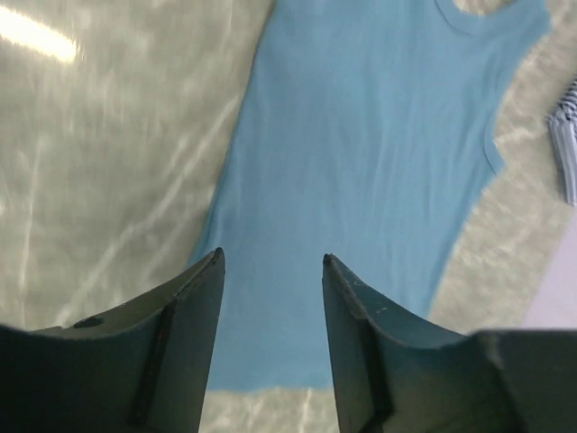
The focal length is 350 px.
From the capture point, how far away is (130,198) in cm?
23.8

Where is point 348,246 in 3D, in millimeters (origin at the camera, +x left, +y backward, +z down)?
(-63, -366, 29)

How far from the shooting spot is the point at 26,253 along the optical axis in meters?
0.215

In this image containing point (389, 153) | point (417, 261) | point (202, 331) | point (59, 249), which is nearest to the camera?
point (202, 331)

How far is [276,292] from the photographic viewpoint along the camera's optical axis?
0.331m

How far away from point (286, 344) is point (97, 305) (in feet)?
0.610

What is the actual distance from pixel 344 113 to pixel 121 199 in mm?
197

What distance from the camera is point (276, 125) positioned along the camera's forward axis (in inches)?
11.06

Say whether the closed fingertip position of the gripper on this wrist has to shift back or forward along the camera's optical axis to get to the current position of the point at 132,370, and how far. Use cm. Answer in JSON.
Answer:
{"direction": "back", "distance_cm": 8.6}

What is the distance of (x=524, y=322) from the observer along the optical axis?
2.315 ft

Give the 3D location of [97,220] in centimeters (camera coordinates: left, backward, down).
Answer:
(12.5, -23.1, 0.1)

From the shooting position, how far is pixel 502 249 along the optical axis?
559 millimetres

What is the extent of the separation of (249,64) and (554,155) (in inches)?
21.81

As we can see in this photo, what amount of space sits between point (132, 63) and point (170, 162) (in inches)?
2.58

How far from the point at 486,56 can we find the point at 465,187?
154 millimetres

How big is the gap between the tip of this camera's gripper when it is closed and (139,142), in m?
0.140

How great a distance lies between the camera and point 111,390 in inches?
2.32

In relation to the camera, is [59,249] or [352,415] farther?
[59,249]

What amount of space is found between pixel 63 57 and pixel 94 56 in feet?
0.051

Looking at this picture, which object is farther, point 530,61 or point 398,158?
point 530,61

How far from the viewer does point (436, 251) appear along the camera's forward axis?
457 mm

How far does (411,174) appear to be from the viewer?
386 mm

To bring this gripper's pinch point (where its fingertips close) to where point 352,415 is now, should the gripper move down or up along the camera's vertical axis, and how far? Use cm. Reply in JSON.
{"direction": "down", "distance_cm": 3.1}

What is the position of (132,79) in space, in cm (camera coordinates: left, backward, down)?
(9.7, -21.8, -8.7)

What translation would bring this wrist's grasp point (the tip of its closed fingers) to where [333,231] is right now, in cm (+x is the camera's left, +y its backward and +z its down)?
(-5.1, -19.8, -0.5)

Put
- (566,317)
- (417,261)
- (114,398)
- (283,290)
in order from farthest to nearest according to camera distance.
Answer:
(566,317) > (417,261) > (283,290) > (114,398)

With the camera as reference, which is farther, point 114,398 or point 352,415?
point 352,415
